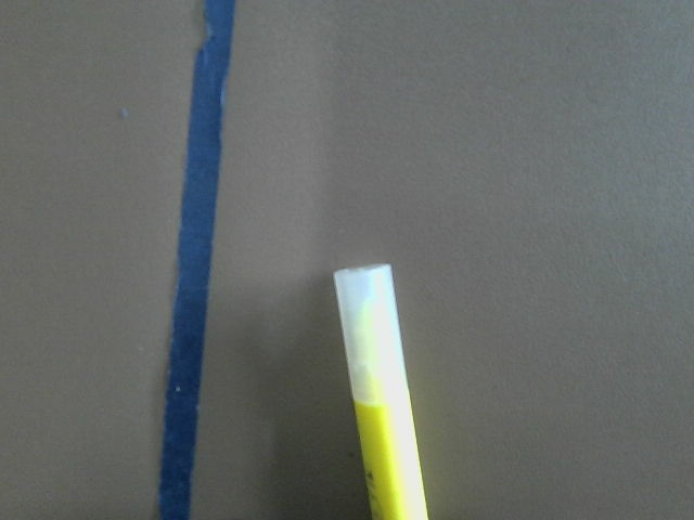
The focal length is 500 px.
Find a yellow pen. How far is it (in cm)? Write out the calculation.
Pixel: (364, 287)
Opposite edges: (354, 398), (407, 391)
Size in pixels = √((407 − 354)² + (398 − 391)²) = 53 px
Actual size ≈ 1.5 cm
Depth = focal length × actual size ÷ size in pixels = 500 × 1.5 ÷ 53 = 14.2 cm
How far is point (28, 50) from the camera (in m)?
0.143
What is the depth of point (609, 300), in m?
0.141
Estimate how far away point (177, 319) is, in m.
0.146
